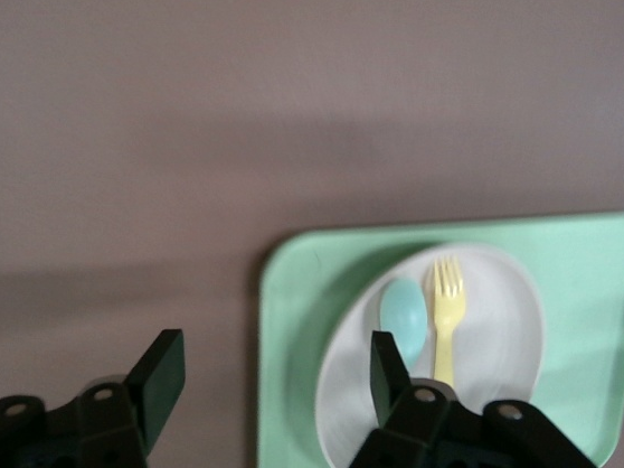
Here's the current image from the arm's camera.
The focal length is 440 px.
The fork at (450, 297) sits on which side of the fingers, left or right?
right
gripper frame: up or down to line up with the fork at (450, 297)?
down
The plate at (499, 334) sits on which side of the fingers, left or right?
right
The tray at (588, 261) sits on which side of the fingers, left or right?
right
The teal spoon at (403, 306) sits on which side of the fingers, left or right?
right
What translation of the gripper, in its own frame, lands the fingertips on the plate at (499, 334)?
right by 16.6 centimetres; down by 5.6 centimetres; forward by 17.3 centimetres
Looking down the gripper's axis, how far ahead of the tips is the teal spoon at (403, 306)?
approximately 14.0 centimetres
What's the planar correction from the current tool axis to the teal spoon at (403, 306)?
right by 8.1 centimetres; down by 2.2 centimetres
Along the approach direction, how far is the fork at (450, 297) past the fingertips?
approximately 15.5 centimetres
